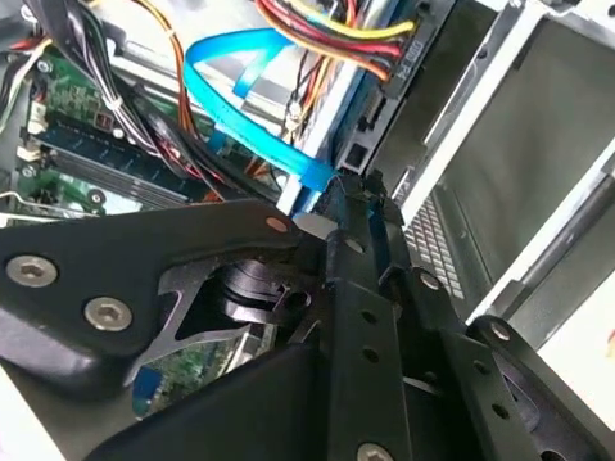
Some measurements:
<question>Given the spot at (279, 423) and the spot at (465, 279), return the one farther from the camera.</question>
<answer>spot at (465, 279)</answer>
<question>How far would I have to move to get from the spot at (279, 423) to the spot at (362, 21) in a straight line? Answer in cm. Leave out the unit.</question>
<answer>12.4</answer>
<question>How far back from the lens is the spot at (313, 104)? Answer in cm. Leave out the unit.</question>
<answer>23.1</answer>
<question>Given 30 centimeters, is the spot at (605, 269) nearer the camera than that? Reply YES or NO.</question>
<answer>YES</answer>
